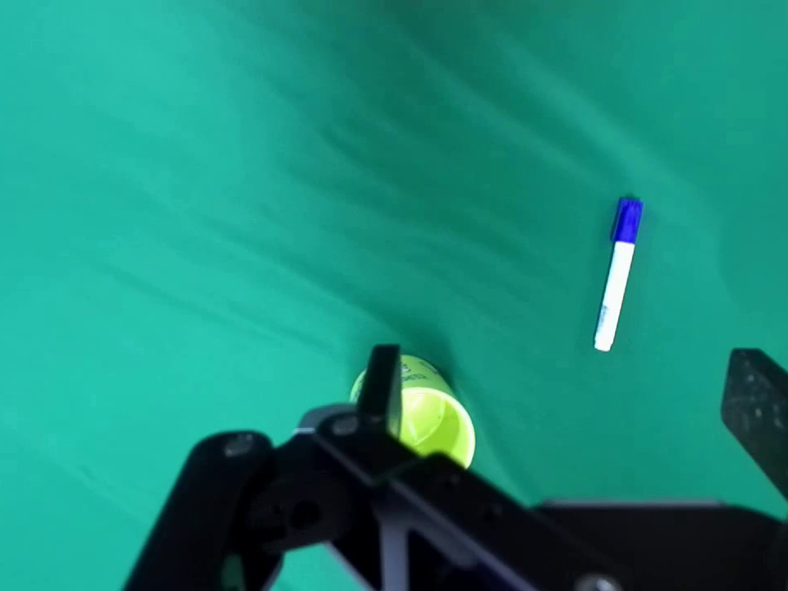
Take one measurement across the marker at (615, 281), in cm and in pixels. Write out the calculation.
Physical size: about 13.5 cm
Edges: (602, 351), (631, 198)
Apparent size = sqrt((631 - 602)^2 + (351 - 198)^2) = 156 px
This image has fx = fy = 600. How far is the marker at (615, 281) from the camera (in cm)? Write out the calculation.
Depth = focal length * physical size / apparent size = 600 * 13.5 / 156 = 51.9 cm
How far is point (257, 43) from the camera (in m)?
0.440
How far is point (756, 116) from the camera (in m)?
0.536
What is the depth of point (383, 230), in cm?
48.2
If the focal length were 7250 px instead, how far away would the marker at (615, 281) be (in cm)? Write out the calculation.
Depth = focal length * physical size / apparent size = 7250 * 13.5 / 156 = 627.4 cm
